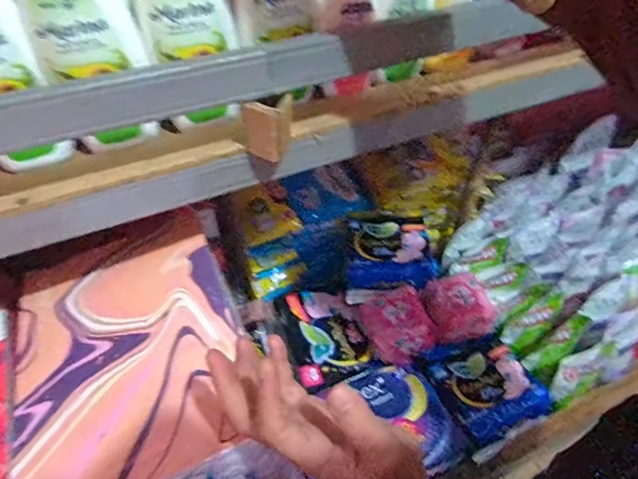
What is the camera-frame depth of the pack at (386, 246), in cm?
70.8
